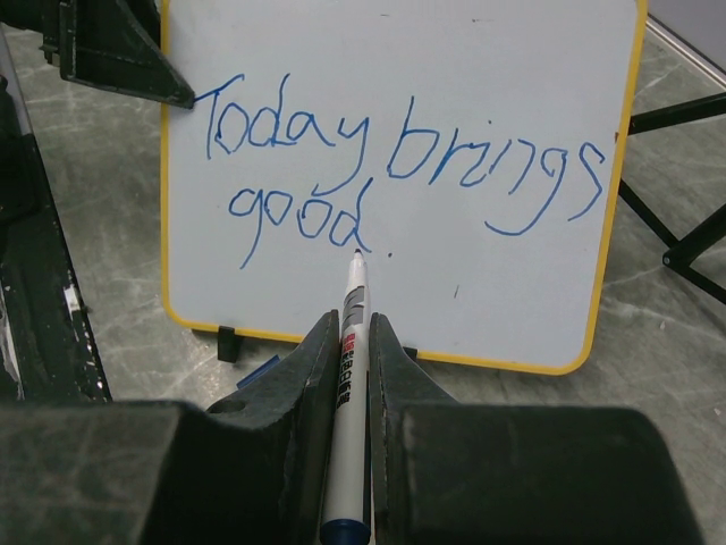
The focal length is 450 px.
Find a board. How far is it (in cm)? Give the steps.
Position in the image: (442, 136)
Edges: (162, 184), (616, 187)
Apparent span = √((616 - 162)² + (187 - 184)²) = 454 px
Physical span ≈ 34.6 cm
Distance = focal length × physical span / apparent span = 450 × 34.6 / 454 = 34.3 cm
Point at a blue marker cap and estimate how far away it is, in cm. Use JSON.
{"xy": [344, 528], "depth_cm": 8.2}
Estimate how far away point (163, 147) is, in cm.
35.7
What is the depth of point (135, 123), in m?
0.515
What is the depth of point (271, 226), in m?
0.355
